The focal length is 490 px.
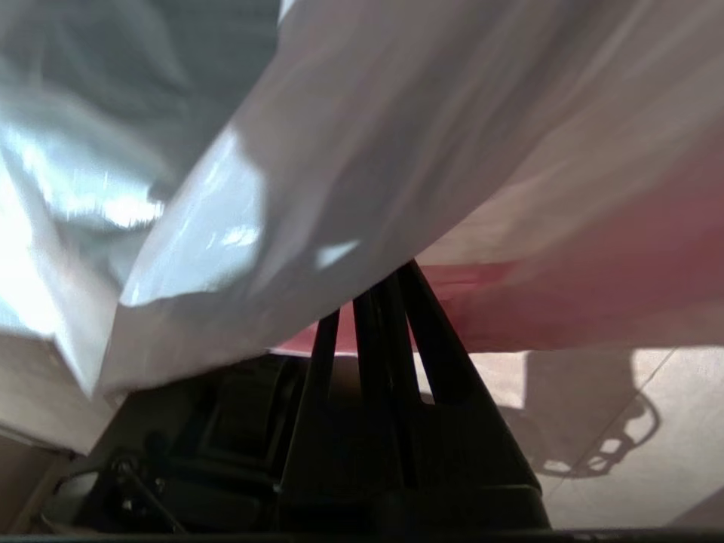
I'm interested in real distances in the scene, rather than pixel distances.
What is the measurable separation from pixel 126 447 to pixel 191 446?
0.063 metres

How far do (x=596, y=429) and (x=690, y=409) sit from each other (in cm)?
10.5

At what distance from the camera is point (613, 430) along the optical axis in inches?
23.69

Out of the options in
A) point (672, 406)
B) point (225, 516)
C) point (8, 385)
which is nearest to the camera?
point (225, 516)

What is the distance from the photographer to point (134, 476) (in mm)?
436

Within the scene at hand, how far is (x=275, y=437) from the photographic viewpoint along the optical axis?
1.678 feet

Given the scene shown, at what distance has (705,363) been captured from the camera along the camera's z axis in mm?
486

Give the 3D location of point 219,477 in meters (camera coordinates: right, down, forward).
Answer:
(-0.138, 0.200, 0.462)

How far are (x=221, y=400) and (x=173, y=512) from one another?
0.120 metres

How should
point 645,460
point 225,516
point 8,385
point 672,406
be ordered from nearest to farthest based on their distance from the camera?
point 225,516, point 672,406, point 645,460, point 8,385

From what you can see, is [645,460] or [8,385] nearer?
[645,460]

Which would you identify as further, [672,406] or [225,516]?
[672,406]

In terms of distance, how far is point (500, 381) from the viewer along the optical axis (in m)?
0.572

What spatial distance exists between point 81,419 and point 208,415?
55.8cm

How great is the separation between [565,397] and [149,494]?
1.486ft

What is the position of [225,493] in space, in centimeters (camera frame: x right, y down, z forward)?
(-12.9, 20.8, 44.7)

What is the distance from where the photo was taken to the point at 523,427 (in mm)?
633

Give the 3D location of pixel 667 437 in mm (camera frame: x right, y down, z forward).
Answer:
(361, 197, 592)

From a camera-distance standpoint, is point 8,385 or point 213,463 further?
point 8,385

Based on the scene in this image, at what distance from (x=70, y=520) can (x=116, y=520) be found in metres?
0.043

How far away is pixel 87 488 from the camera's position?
0.461 metres

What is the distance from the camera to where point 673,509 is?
2.370 feet

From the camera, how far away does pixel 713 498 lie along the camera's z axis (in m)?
0.677
